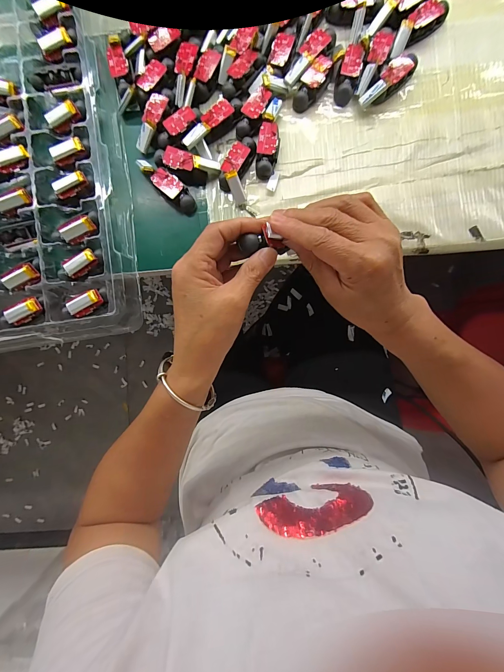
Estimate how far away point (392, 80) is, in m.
0.314
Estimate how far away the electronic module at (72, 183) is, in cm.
31.8
